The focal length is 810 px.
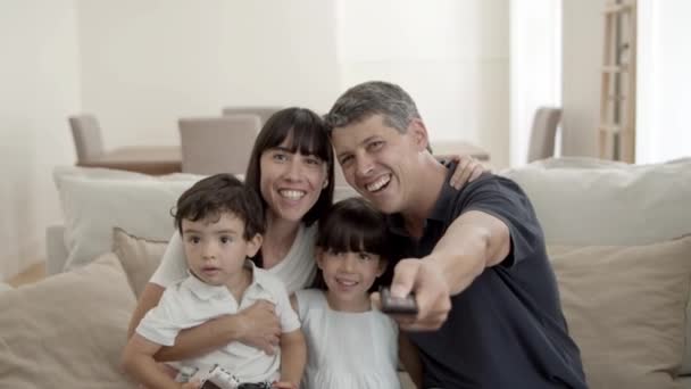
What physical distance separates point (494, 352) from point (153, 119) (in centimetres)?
609

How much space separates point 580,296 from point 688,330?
30 centimetres

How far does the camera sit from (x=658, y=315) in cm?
197

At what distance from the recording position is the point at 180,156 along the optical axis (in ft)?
17.9

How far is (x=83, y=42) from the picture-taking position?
7.12m

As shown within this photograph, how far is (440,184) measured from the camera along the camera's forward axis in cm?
173

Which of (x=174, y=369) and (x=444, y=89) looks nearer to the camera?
(x=174, y=369)

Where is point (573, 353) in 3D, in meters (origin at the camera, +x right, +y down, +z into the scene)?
(0.48, 0.33, 1.69)

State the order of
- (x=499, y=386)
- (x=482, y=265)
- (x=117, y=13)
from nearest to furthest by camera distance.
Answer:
(x=482, y=265) → (x=499, y=386) → (x=117, y=13)

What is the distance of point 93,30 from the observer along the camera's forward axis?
7.12m

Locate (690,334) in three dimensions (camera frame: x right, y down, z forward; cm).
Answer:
(87, 35, 204)

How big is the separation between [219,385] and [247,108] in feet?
15.1

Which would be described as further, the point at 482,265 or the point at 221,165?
the point at 221,165

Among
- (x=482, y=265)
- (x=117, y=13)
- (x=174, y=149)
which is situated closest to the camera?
(x=482, y=265)

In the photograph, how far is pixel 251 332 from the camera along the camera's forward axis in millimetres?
1760

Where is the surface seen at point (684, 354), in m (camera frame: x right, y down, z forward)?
(0.85, 0.40, 2.03)

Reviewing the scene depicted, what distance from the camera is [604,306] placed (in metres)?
1.98

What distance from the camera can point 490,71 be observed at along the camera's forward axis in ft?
24.6

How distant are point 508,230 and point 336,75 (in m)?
6.05

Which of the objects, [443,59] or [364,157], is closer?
[364,157]

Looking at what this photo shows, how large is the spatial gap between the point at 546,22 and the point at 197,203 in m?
5.47

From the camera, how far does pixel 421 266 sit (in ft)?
3.43

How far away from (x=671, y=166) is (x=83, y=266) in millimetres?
1606
